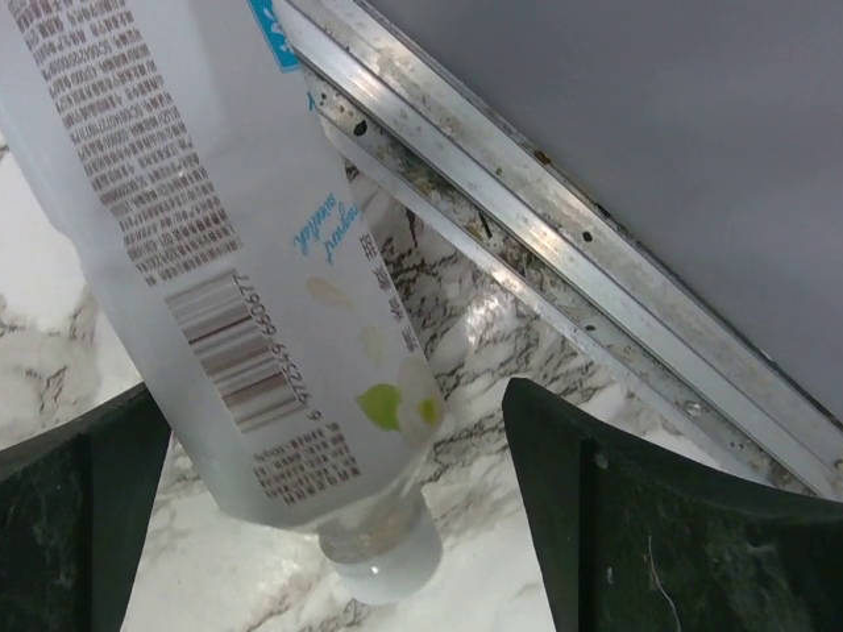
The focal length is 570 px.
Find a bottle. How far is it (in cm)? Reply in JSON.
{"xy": [149, 102], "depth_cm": 9.7}
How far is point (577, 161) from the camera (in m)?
0.21
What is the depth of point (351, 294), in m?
0.11
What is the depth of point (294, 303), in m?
0.11
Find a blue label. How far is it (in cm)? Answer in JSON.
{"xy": [273, 42], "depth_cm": 10.4}
